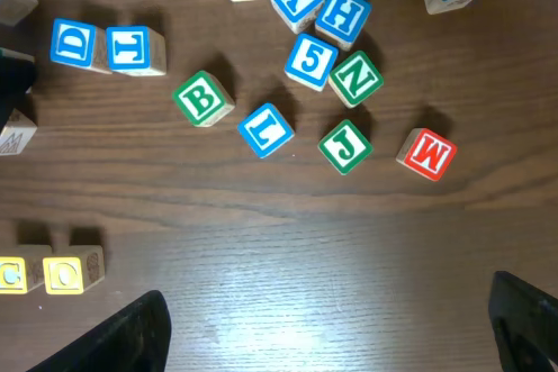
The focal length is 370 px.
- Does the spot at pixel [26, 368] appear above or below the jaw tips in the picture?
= below
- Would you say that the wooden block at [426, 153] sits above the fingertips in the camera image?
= yes
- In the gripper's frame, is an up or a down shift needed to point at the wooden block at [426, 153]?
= down
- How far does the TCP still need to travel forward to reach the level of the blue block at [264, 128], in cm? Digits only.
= 18.5
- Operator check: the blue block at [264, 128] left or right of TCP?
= left
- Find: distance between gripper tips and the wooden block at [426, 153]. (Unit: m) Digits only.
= 0.197
